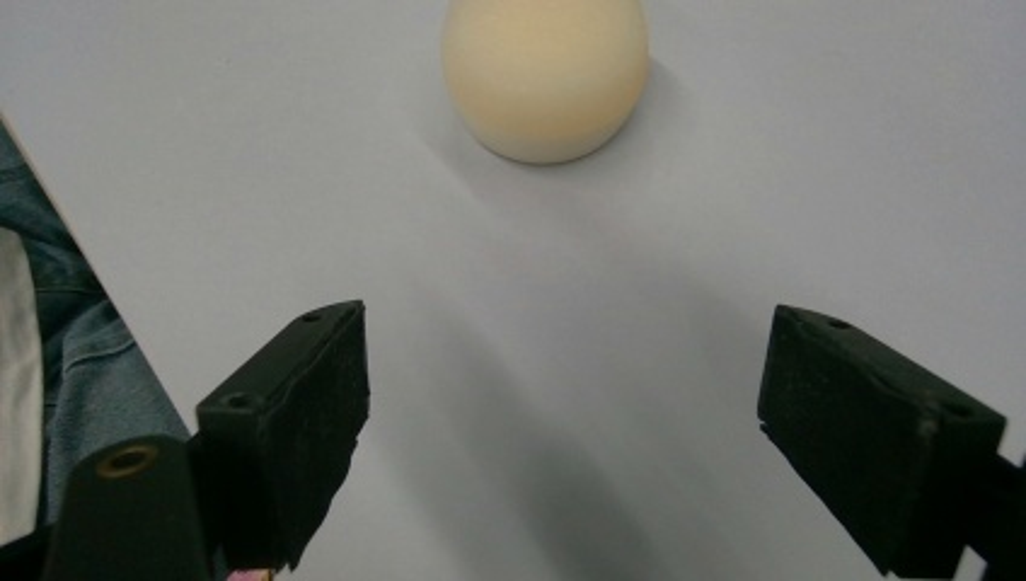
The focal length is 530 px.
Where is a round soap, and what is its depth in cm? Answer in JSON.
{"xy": [543, 56], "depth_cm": 14.7}
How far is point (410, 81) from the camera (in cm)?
19.3
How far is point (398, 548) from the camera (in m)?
0.136
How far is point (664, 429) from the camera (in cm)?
14.2
